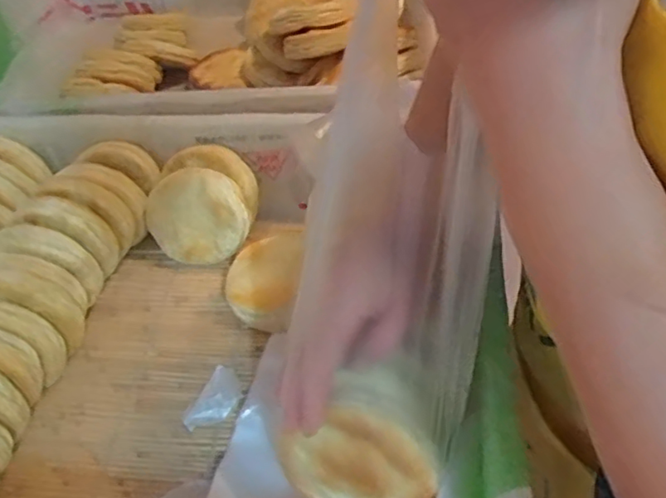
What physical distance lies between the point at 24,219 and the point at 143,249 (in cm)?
11.6

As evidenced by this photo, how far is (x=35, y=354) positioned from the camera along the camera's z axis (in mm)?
444

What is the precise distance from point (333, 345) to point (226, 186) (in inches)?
9.22

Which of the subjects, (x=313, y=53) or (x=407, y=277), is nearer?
(x=407, y=277)

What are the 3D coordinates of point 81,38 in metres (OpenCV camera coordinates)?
(-0.392, -0.329, 0.917)

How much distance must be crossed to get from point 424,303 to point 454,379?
0.046m

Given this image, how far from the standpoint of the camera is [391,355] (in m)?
0.352

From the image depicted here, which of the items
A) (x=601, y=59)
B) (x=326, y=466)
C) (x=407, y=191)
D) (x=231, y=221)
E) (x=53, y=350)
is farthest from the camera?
(x=231, y=221)

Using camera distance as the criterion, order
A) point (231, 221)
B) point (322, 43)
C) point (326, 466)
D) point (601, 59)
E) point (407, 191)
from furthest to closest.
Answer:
point (322, 43) > point (231, 221) > point (326, 466) > point (407, 191) > point (601, 59)

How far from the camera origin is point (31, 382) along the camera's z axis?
1.443 feet

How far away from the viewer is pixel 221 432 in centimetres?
44.9

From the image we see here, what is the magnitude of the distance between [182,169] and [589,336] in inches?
16.90

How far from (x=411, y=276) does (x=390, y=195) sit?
0.153 ft

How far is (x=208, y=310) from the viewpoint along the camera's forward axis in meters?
0.531

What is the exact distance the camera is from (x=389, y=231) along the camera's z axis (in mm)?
289

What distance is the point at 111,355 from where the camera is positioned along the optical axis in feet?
1.670

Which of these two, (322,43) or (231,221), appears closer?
(231,221)

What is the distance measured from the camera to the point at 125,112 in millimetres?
558

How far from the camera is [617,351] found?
0.168 m

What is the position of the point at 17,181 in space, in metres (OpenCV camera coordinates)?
(-0.296, -0.064, 0.551)

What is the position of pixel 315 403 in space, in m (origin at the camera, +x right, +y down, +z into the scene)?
(-0.010, 0.093, 0.350)

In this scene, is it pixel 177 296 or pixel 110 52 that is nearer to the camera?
pixel 177 296

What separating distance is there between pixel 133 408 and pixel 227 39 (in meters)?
0.624
